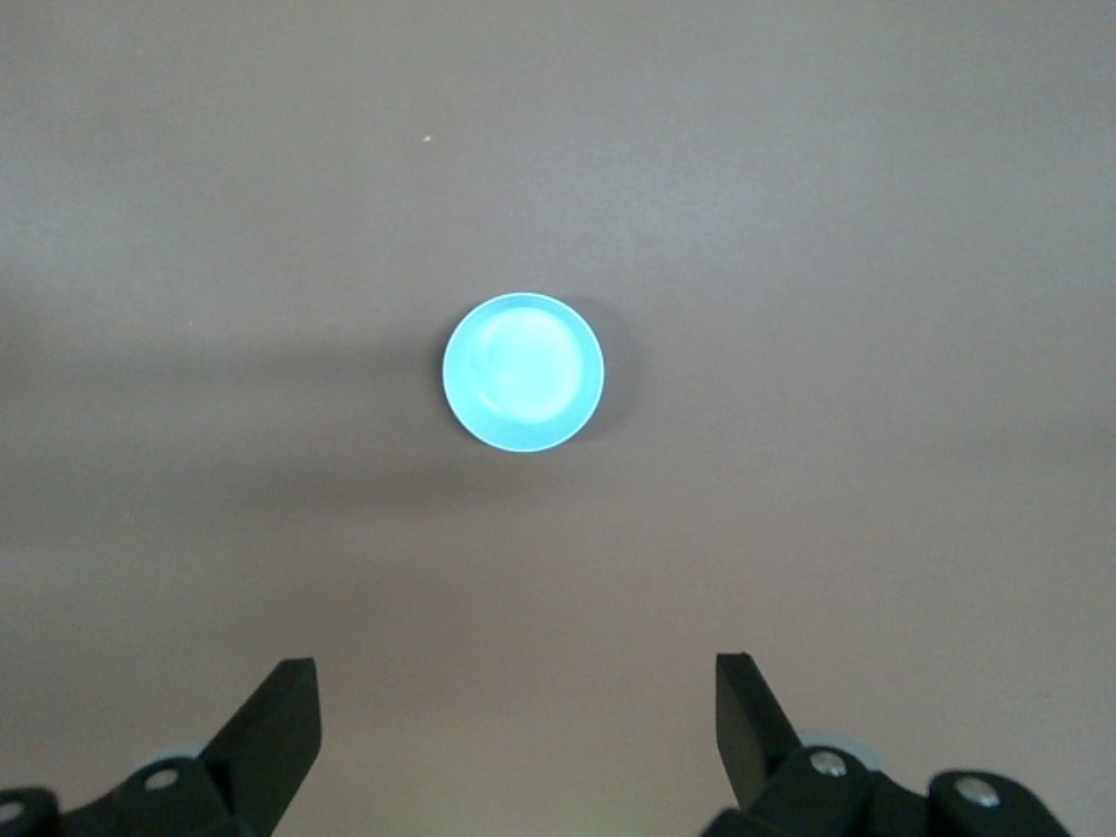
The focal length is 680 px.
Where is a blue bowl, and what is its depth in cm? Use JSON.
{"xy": [525, 361], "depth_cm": 53.6}
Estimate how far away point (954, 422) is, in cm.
56.0
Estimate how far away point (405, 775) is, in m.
0.620
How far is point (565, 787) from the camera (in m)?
0.626
